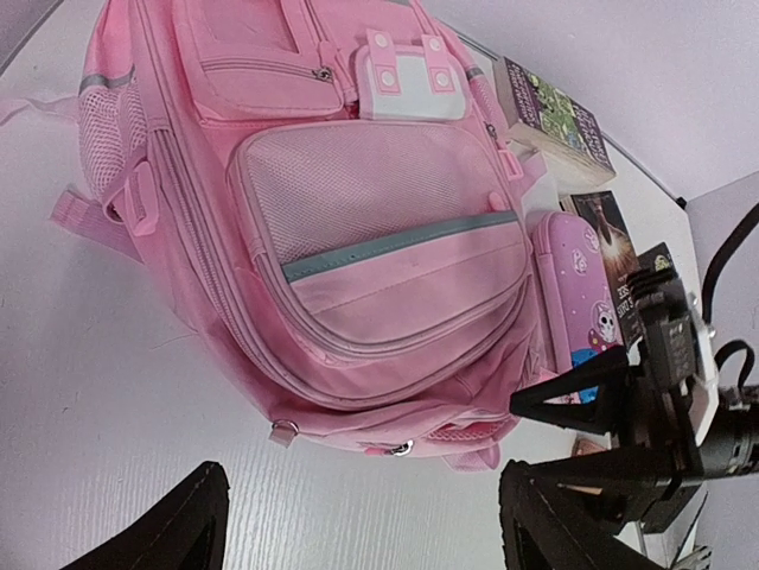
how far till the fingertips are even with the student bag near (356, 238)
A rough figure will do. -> About 16 centimetres.
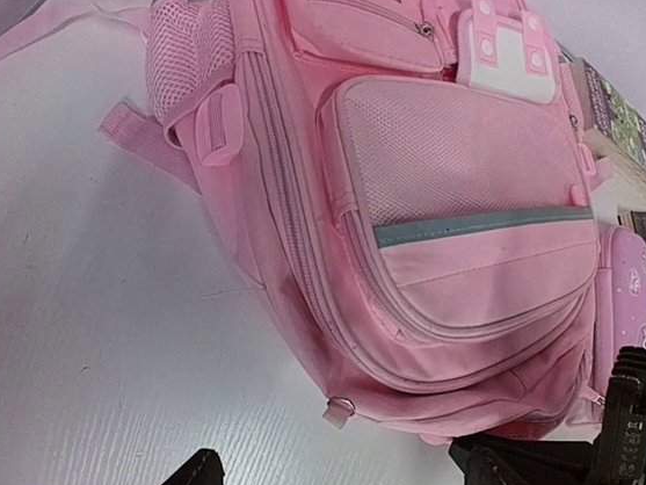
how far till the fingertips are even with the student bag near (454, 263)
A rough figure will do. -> About 11 centimetres.
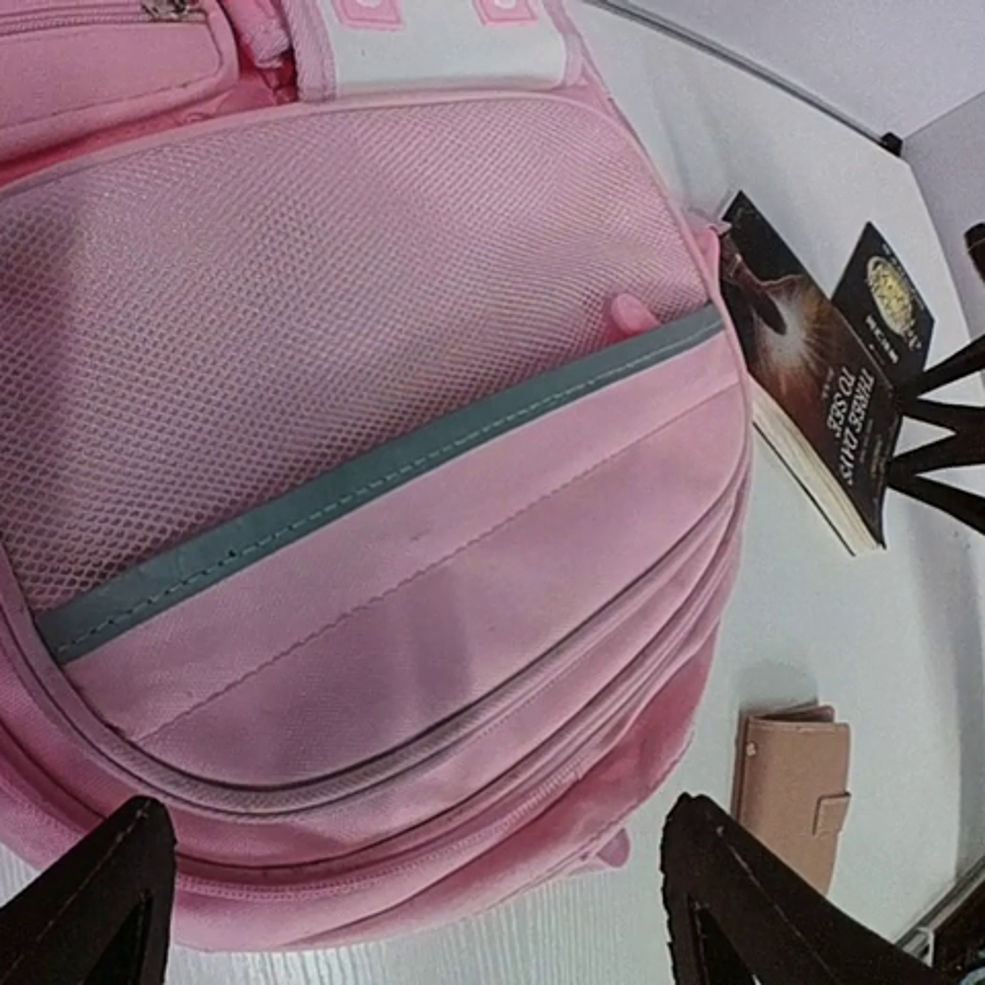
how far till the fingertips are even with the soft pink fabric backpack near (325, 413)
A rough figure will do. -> About 7 centimetres.
